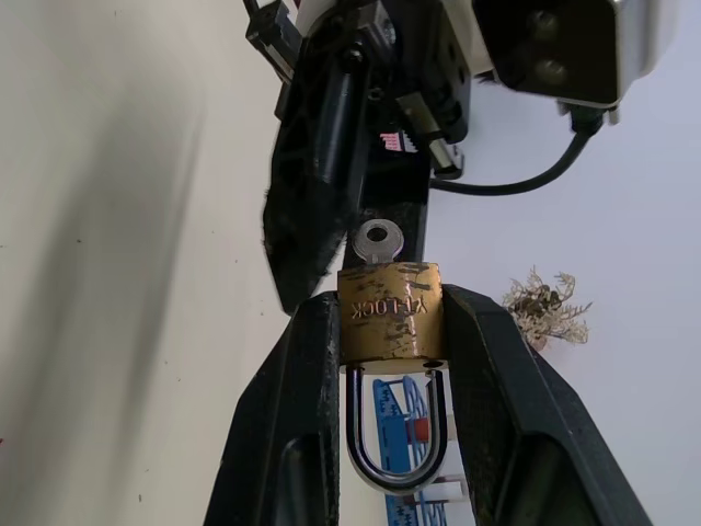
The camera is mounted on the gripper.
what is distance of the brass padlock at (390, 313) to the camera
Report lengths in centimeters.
Somewhere near 9.3 centimeters.
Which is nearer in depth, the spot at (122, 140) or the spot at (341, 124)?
The spot at (341, 124) is nearer.
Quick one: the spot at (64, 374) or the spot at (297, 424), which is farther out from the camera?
The spot at (64, 374) is deeper.
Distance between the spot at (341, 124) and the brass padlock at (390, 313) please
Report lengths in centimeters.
It comes to 4.8 centimeters.
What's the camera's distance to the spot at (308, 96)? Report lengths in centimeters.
It's roughly 10.8 centimeters from the lens.
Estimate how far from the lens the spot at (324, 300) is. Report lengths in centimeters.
I'd estimate 9.0 centimeters.
